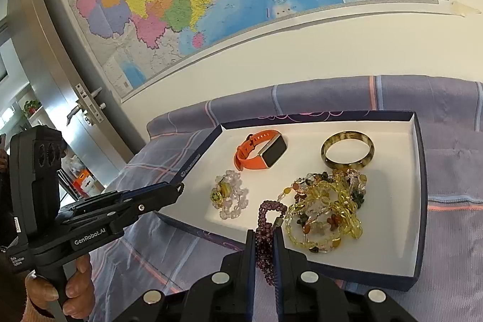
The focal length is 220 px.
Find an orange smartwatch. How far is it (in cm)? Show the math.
Pixel: (274, 149)
Endpoints: (234, 158), (286, 143)
Apparent size = sqrt((286 - 234)^2 + (158 - 143)^2) = 54 px
True size: about 7.0 cm
Distance = focal length * true size / apparent size = 220 * 7.0 / 54 = 28.5 cm
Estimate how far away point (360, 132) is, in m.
0.244
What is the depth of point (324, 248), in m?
0.170
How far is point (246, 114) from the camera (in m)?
0.408
